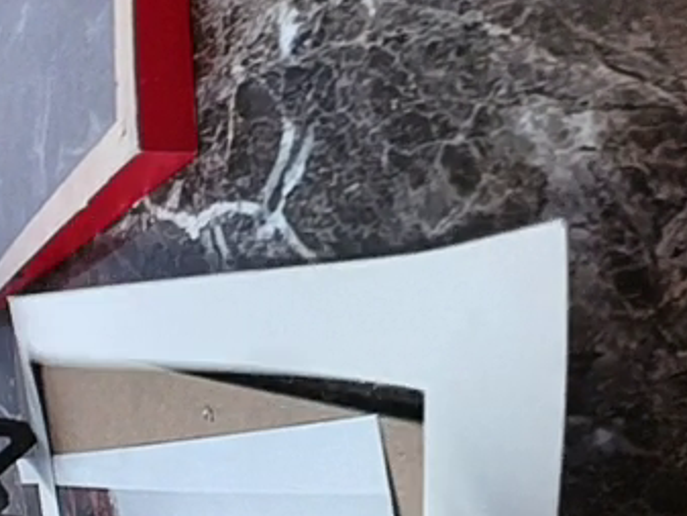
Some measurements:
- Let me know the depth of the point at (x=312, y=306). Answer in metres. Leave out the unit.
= 0.158
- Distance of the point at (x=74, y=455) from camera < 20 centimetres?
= No
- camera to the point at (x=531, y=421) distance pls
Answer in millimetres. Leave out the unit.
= 105
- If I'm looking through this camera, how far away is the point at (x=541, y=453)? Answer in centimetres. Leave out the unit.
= 10.3
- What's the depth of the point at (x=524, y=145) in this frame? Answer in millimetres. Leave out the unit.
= 116
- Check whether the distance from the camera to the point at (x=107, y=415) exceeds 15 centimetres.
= Yes
